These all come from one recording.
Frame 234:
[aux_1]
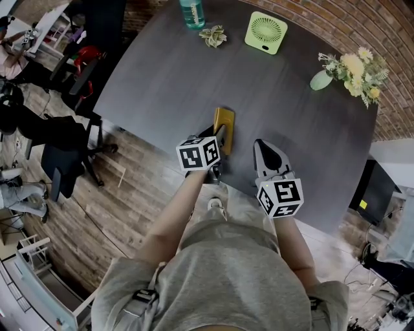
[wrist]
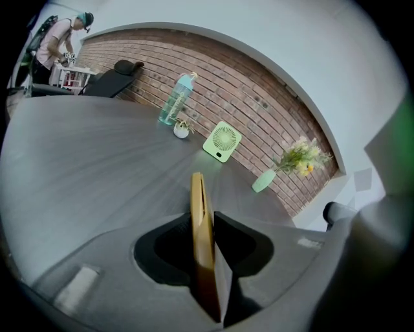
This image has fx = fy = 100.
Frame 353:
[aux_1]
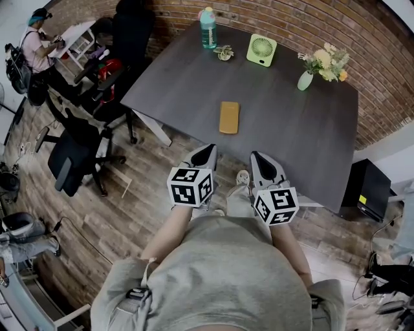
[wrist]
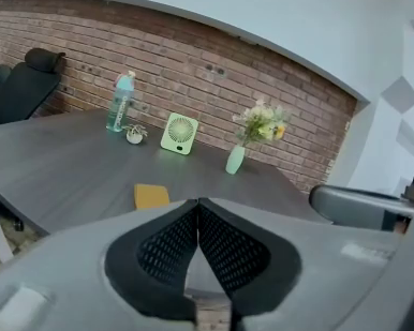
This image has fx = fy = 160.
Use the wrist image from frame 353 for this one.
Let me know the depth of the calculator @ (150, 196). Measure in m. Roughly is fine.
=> 0.37
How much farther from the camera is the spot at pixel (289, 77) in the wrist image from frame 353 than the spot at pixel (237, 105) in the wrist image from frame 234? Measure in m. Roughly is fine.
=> 0.25
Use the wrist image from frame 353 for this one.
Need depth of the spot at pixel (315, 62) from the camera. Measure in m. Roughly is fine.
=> 0.70
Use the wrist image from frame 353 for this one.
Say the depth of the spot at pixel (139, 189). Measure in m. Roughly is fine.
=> 0.37
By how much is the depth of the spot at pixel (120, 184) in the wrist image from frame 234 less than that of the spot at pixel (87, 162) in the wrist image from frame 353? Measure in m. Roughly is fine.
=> 0.29
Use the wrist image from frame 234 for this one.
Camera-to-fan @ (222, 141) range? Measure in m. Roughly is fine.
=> 0.45
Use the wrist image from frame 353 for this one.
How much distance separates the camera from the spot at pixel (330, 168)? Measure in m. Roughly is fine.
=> 1.14
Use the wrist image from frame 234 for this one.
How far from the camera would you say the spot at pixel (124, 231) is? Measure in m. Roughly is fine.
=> 0.09
